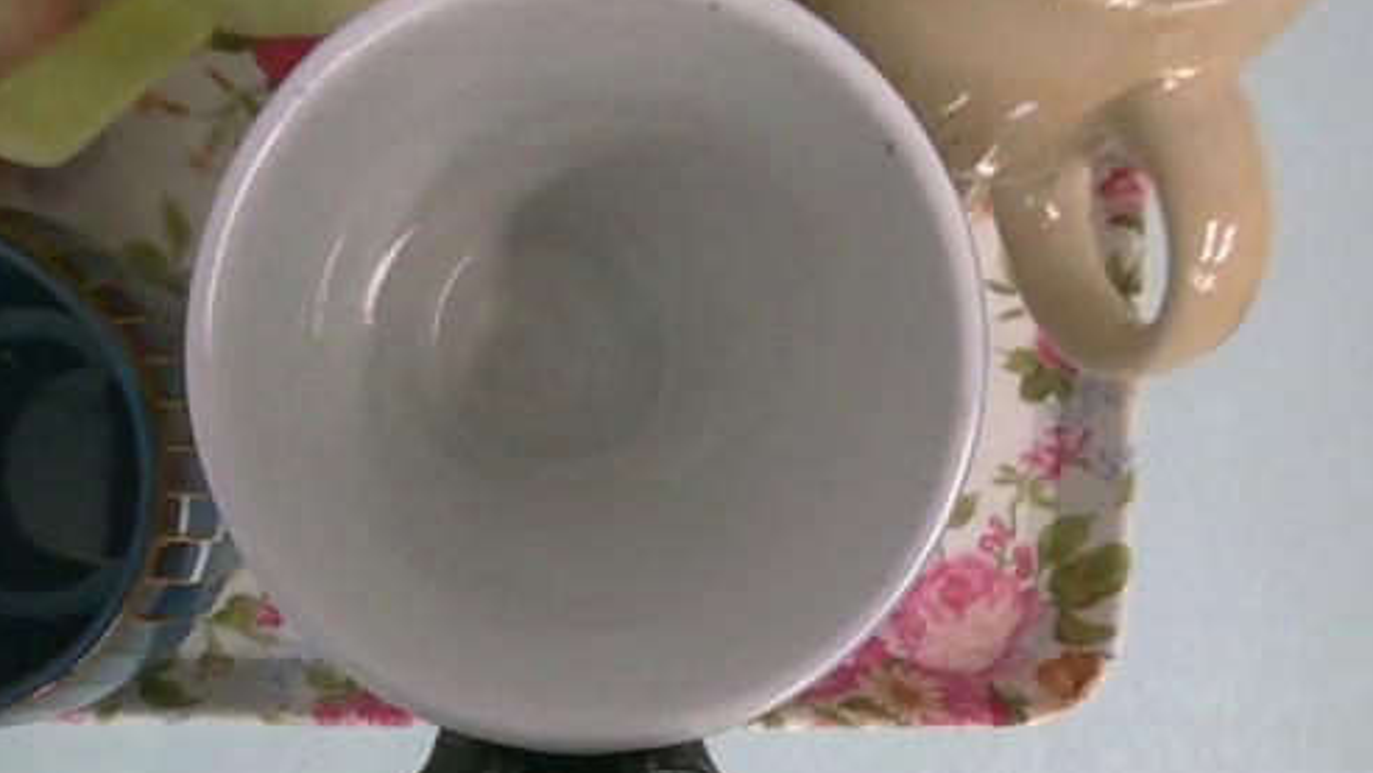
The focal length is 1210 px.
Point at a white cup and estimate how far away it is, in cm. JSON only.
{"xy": [587, 308], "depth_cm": 13.8}
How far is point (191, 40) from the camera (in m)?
0.19
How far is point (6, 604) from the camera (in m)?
0.22
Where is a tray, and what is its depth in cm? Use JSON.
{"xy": [989, 651], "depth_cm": 25.2}
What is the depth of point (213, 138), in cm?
23.2
